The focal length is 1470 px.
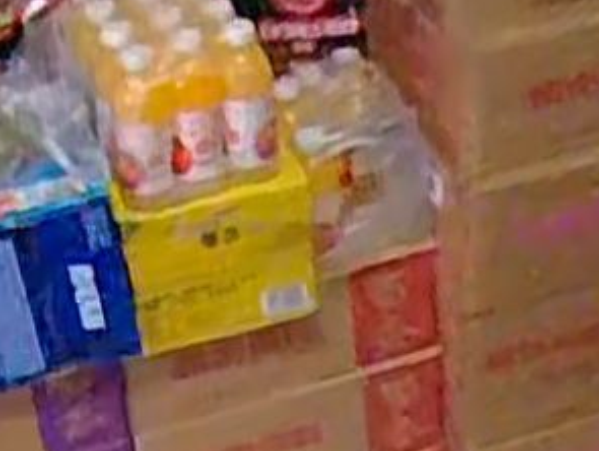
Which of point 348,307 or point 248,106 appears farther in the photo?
point 348,307

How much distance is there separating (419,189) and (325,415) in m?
0.303

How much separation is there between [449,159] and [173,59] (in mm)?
343

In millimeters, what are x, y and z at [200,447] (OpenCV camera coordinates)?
(-114, 255, 1676)

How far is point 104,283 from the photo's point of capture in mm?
1445

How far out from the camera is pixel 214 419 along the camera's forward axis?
65.36 inches

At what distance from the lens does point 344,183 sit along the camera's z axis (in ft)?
5.068

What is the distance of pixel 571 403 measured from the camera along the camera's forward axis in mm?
1778

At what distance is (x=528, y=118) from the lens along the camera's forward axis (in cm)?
152.8

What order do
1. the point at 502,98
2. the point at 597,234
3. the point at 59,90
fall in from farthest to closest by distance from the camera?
the point at 597,234 → the point at 502,98 → the point at 59,90

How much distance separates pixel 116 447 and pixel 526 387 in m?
0.492

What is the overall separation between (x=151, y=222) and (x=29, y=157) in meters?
0.136

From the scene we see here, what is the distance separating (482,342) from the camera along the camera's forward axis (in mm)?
1699

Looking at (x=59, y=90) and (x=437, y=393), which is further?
(x=437, y=393)

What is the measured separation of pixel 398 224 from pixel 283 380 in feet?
0.743

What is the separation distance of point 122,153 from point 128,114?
0.038 meters

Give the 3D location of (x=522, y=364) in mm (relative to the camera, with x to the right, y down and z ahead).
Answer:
(261, 163, 1735)

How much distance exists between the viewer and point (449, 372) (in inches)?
67.21

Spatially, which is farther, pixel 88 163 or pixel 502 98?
pixel 502 98

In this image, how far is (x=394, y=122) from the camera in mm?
1569

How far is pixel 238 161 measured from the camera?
145.2cm

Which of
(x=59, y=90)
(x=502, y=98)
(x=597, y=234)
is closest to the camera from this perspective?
(x=59, y=90)

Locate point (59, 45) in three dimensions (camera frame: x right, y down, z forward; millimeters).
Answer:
(-229, -172, 1406)
